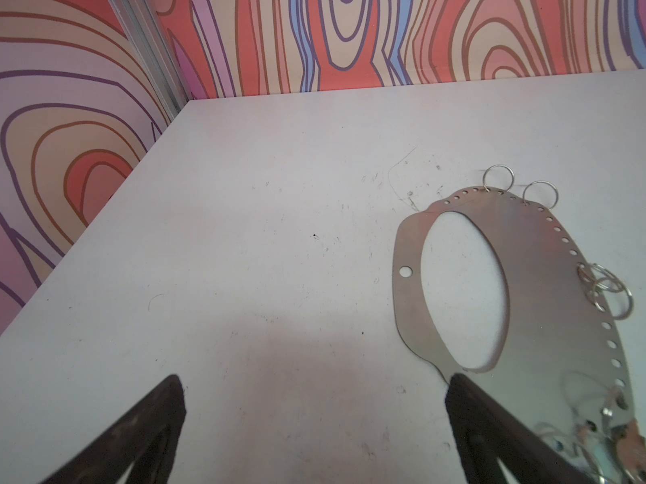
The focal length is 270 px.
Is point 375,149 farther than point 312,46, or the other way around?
point 312,46

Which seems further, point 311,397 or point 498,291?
point 498,291

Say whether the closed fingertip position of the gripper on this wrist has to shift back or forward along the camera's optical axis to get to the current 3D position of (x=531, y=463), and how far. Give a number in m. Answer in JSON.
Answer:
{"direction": "back", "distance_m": 0.032}

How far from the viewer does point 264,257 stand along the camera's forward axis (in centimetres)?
21.5

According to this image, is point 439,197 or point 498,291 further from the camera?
point 439,197

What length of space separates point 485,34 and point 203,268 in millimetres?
423

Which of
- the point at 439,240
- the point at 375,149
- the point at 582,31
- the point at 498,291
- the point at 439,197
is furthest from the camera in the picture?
the point at 582,31

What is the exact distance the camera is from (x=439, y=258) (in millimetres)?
199

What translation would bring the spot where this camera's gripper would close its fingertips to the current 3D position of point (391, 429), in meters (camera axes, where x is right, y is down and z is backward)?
(0.039, 0.041, -0.047)

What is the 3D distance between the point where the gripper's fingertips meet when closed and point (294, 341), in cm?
8.1

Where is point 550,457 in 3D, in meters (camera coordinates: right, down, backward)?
(0.051, 0.046, -0.063)

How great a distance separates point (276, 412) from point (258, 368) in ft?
0.084

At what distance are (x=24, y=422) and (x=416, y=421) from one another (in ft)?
0.757

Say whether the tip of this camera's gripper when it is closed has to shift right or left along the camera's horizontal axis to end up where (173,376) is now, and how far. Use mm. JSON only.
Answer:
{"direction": "left", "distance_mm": 46}

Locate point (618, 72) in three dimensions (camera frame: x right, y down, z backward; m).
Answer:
(0.347, -0.186, -0.325)

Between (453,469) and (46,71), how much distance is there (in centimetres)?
45.1

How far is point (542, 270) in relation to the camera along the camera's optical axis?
0.608 ft

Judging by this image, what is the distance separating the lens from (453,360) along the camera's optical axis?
15.8cm

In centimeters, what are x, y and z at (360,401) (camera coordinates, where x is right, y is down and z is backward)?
(2.1, 8.2, -15.1)

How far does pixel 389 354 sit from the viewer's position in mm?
164

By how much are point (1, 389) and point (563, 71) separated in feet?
2.105

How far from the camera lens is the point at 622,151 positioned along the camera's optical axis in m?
0.245

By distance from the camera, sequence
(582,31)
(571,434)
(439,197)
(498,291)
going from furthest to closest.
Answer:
(582,31) > (439,197) > (498,291) > (571,434)

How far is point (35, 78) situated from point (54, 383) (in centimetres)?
27.2

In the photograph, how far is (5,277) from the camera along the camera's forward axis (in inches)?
9.38

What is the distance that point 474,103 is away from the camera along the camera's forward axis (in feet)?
1.049

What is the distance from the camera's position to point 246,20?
0.360 m
